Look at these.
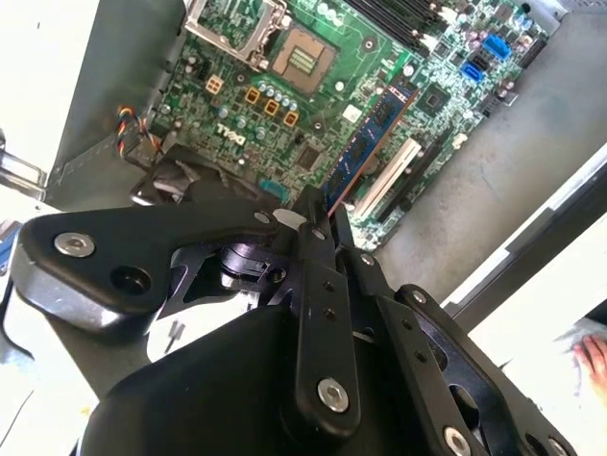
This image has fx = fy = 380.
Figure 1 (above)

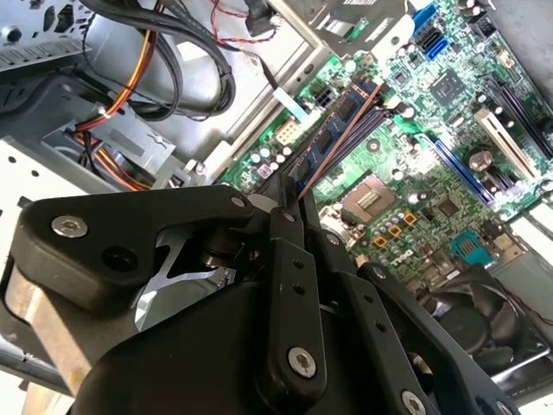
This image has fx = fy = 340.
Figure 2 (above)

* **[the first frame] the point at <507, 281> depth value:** 22 cm
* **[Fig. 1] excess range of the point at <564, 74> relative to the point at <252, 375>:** 20 cm
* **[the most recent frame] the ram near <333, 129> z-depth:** 14 cm
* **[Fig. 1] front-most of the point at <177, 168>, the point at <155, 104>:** the point at <177, 168>
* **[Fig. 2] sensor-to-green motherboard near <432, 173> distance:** 32 cm
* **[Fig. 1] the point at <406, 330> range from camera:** 9 cm
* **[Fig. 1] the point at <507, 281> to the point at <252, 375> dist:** 20 cm
